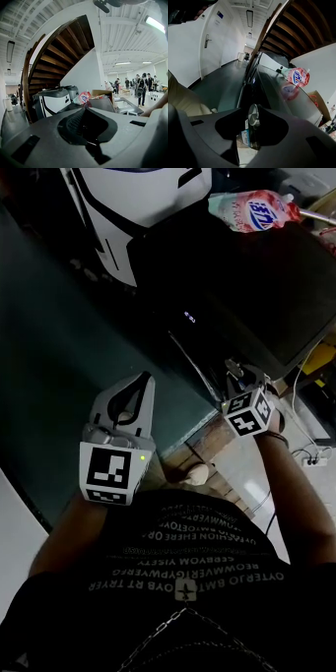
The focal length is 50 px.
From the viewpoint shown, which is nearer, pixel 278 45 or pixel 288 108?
pixel 288 108

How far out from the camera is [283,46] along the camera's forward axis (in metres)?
1.152

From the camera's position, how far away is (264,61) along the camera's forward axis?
0.699 m

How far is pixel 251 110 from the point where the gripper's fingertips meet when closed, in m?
0.034

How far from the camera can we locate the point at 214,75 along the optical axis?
1.386 metres

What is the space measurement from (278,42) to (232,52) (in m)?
2.559

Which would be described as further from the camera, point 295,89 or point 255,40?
point 255,40

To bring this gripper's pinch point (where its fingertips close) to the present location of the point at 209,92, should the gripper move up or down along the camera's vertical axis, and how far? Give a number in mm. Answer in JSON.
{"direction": "down", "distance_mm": 127}

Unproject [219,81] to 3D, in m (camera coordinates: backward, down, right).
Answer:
(-1.250, -0.070, -0.927)

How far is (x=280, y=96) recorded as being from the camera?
0.142 meters

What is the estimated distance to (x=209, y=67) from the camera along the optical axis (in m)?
1.212

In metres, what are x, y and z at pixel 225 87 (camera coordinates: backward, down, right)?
(-1.160, 0.096, -0.679)

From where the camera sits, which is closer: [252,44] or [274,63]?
[274,63]

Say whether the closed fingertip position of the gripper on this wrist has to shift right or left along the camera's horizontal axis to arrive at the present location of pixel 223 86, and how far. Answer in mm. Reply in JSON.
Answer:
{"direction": "left", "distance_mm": 738}

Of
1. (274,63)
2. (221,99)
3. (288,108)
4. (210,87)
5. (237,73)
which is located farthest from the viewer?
(237,73)

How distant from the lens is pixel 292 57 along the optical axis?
4.298ft

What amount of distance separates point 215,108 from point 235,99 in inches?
17.73

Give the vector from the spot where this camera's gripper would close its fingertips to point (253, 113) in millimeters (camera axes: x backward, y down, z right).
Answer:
(-23, 34, 10)

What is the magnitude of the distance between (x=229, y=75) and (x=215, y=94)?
3.013 ft

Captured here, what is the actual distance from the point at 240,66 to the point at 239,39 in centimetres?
191.6

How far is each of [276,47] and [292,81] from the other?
154.6cm

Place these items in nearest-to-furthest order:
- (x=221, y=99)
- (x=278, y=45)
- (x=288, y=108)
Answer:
(x=288, y=108)
(x=221, y=99)
(x=278, y=45)

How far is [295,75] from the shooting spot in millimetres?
352

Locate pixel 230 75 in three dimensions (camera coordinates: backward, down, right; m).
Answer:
(-1.686, -0.291, -0.777)

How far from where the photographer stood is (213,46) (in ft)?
3.336

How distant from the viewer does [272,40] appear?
3.581 feet

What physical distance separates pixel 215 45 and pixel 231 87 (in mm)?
1400
